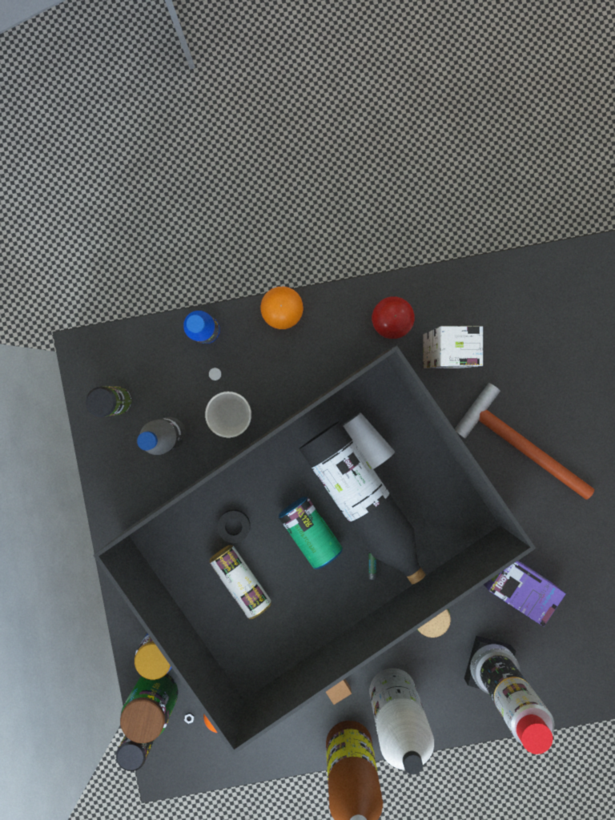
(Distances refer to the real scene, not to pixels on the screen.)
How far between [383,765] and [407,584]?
960 mm

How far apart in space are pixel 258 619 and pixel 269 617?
22mm

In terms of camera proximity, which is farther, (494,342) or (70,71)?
(70,71)

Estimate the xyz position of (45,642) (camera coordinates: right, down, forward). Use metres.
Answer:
(-0.520, 0.461, 1.659)

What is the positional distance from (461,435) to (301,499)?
1.047ft

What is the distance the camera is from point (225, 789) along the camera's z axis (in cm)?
229.6

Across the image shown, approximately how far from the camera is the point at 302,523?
1513mm

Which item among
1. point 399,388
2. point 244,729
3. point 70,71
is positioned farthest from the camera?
point 70,71

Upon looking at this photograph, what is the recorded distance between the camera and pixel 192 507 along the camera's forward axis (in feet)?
5.179

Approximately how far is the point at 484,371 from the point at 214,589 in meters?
0.655

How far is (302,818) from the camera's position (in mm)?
2298

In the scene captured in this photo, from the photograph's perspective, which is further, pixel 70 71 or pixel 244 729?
pixel 70 71

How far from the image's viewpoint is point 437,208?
7.384ft

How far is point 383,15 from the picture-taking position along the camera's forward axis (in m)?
2.236

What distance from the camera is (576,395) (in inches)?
62.03

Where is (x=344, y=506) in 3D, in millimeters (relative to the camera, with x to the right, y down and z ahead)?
(65, 168, 1457)

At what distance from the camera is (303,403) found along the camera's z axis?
157.6 cm
